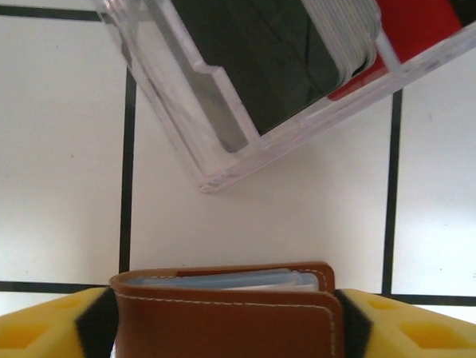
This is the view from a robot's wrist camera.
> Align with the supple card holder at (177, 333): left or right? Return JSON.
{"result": "left"}
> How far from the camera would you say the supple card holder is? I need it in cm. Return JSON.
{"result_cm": 9}
